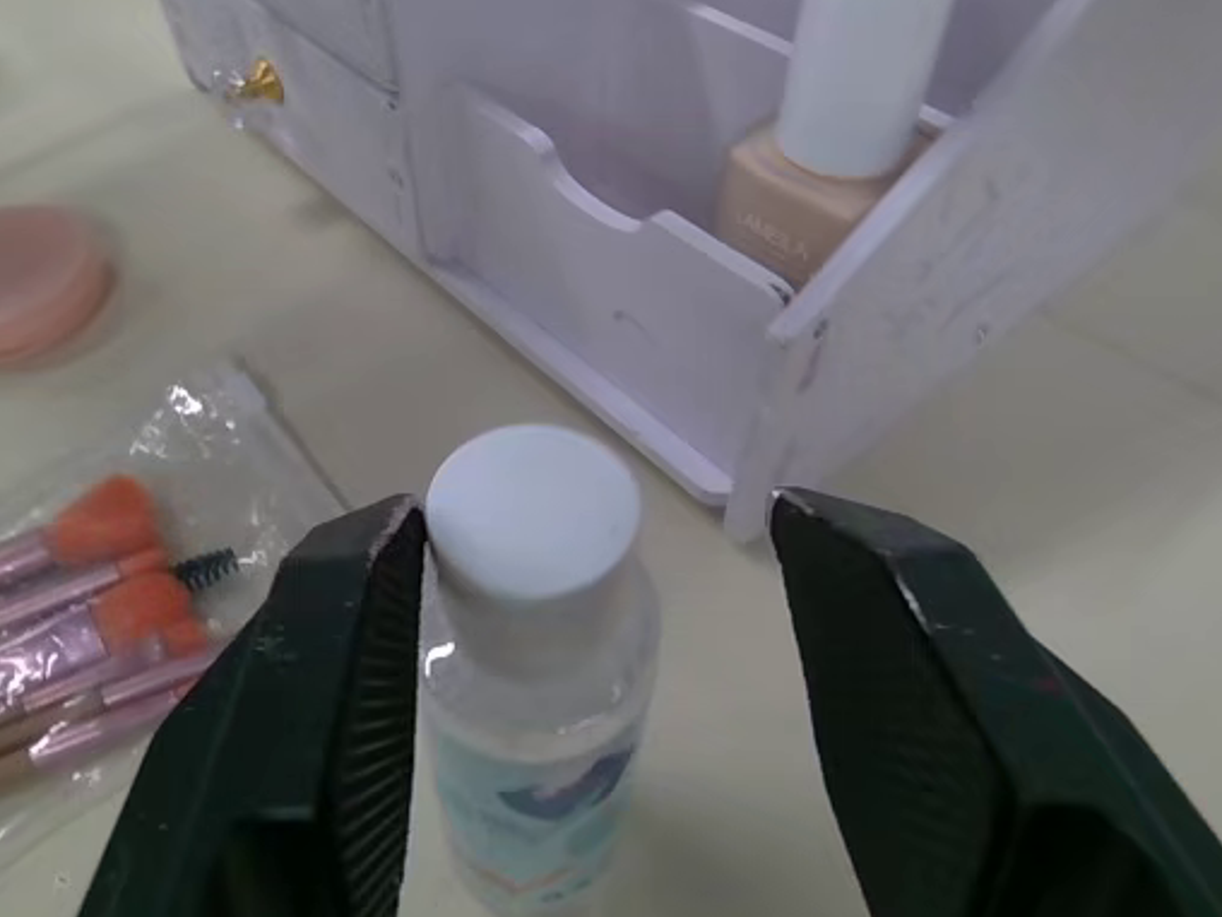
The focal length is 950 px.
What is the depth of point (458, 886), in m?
0.170
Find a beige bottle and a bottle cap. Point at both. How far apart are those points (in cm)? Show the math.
Beige bottle: pixel (807, 174), depth ≈ 17.6 cm
Bottle cap: pixel (532, 506), depth ≈ 9.3 cm
Offset across the image ≈ 7.6 cm
Depth offset = 17.6 - 9.3 = 8.3 cm
Total distance = √(offset across the image² + depth offset²) = √(7.6² + 8.3²) = 11.3 cm
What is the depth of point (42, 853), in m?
0.179
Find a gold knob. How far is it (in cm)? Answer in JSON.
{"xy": [260, 85], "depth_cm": 28.1}
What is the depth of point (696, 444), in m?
0.210
